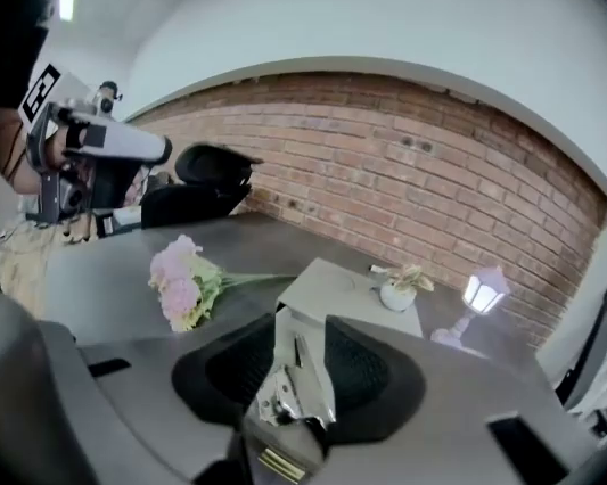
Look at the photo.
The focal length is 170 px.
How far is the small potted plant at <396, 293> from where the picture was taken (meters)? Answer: Roughly 0.280 meters.
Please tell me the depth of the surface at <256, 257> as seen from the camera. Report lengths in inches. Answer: Estimated at 17.9 inches.
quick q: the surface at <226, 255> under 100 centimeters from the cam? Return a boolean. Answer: True
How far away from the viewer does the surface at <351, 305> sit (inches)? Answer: I'd estimate 11.3 inches.
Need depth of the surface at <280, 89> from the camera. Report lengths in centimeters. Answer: 64.5 centimeters or so.
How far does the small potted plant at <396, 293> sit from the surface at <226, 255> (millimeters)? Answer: I'd say 398 millimeters.
